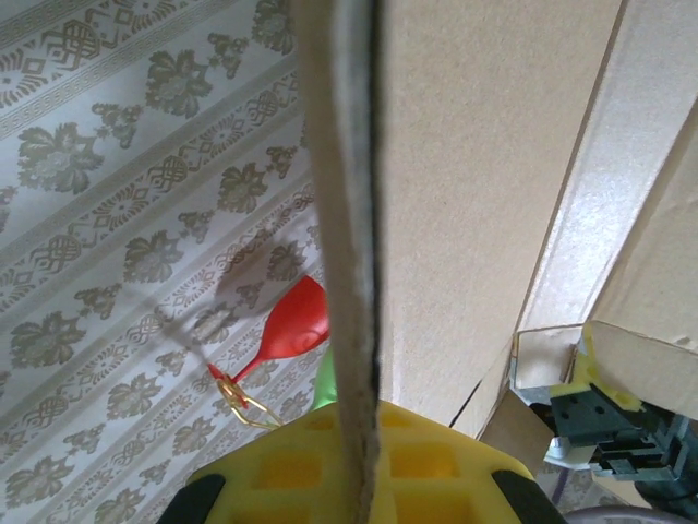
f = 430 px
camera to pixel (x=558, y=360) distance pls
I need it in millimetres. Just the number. 303
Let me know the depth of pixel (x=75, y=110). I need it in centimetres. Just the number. 38.4
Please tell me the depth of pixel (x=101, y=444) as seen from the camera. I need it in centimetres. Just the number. 54.4
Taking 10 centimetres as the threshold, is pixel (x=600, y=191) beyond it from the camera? yes
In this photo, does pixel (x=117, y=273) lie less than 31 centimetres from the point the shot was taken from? no
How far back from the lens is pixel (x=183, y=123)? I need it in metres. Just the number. 0.452
